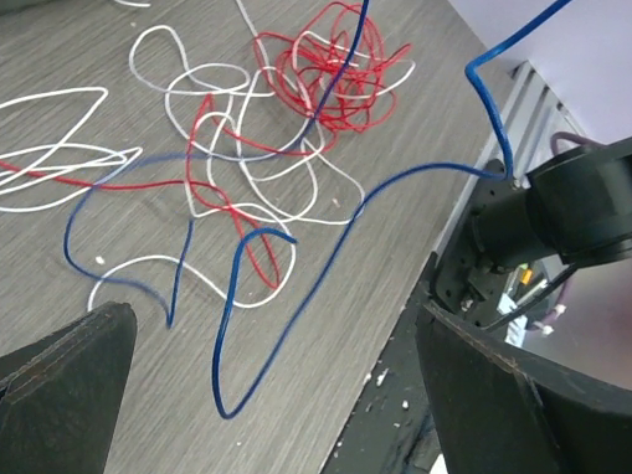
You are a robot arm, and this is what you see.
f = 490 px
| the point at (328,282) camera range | 35.8 cm |
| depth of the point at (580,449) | 7.0 cm |
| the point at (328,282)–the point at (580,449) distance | 29.0 cm |
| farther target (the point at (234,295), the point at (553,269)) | The point at (553,269) |
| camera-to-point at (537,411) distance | 8.1 cm |
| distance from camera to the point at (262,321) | 31.7 cm |
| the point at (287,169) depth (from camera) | 36.5 cm |
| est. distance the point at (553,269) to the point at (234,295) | 38.0 cm |
